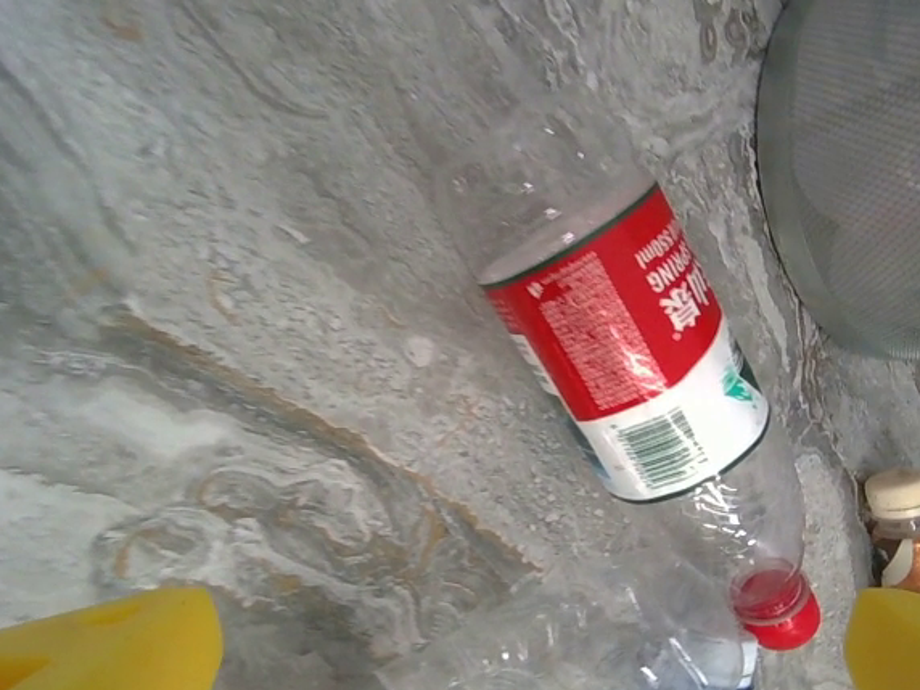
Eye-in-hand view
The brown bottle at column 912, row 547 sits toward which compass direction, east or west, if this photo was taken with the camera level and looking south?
west

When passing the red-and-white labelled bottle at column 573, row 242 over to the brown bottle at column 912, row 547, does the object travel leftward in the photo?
no

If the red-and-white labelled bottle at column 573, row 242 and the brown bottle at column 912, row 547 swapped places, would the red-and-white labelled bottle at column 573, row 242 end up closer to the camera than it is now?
no

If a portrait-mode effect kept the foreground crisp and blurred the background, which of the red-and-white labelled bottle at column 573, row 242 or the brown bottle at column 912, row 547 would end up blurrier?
the brown bottle

